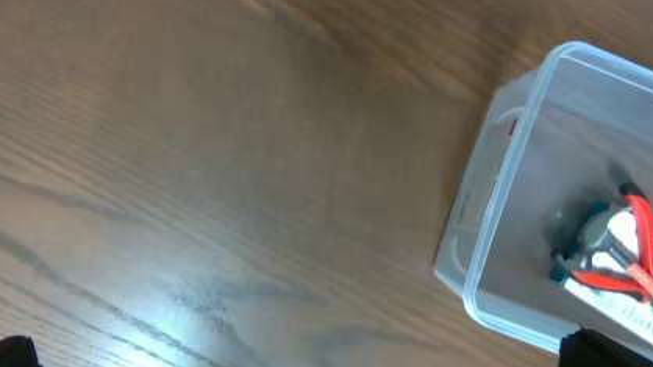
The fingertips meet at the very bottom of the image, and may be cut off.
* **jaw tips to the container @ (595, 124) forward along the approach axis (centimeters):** 32.2
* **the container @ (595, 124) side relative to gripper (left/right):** right
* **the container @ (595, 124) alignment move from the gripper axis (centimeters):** right: 23.0 / down: 7.0
